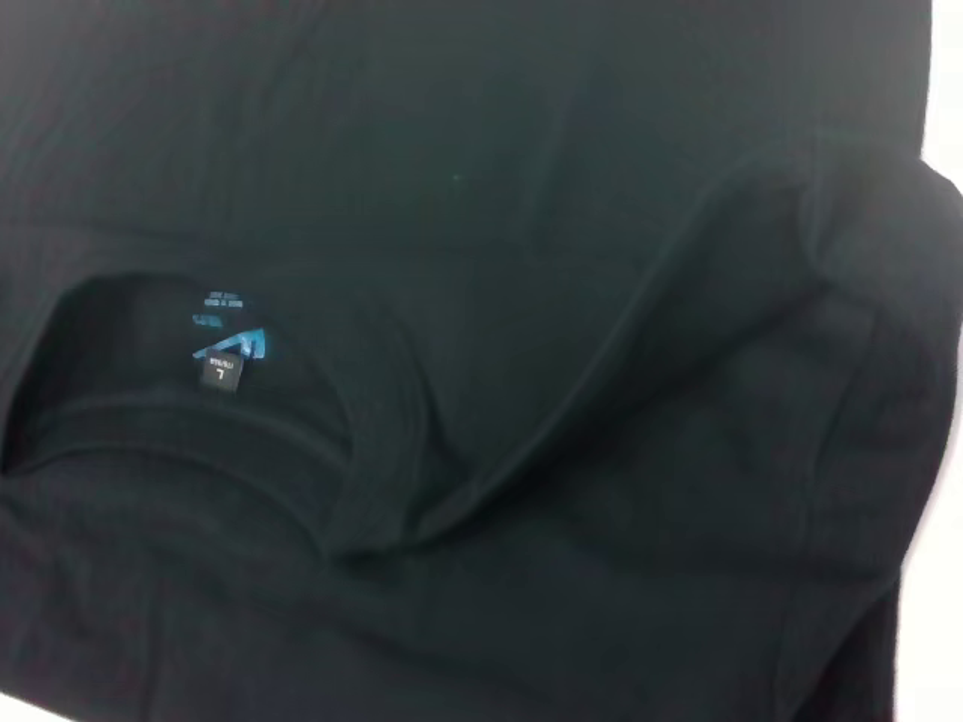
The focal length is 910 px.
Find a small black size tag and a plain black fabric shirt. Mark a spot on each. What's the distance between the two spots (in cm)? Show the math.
Small black size tag: at (221, 367), depth ≈ 34.5 cm
Plain black fabric shirt: at (580, 442), depth ≈ 26.9 cm
Gap across the image ≈ 13.0 cm
Depth gap = 34.5 − 26.9 = 7.6 cm
Distance = √(gap across the image² + depth gap²) = √(13.0² + 7.6²) = 15.1 cm
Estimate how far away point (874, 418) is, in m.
0.241
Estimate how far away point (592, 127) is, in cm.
32.2
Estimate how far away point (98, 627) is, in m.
0.318
